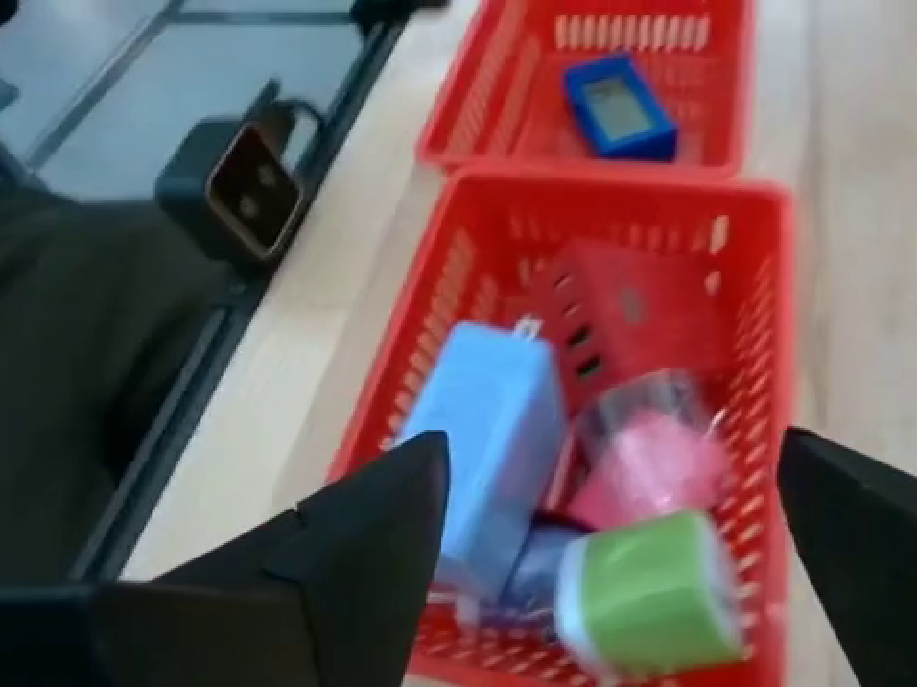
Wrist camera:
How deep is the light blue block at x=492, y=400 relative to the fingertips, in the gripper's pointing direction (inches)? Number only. 1.3
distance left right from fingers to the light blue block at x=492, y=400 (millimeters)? left 24
